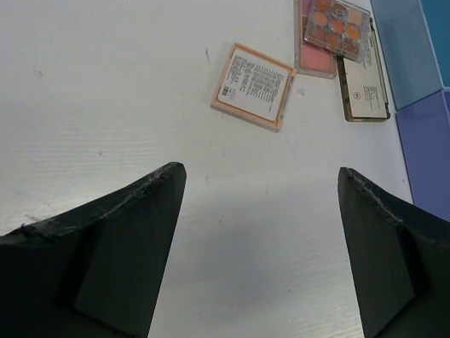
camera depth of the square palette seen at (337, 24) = 37.0 cm
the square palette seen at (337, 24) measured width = 7.2 cm
